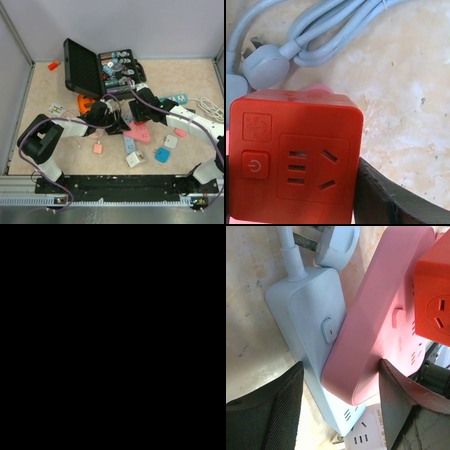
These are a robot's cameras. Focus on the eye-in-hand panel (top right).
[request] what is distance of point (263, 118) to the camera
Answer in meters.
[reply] Looks like 0.114 m.
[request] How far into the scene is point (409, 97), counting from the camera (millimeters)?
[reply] Its depth is about 261 mm.
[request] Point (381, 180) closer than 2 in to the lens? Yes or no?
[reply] no
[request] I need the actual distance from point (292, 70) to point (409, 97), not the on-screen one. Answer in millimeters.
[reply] Around 108 mm.
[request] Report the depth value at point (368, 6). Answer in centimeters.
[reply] I'd estimate 22.3 cm.
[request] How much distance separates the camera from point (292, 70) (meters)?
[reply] 0.242 m from the camera.
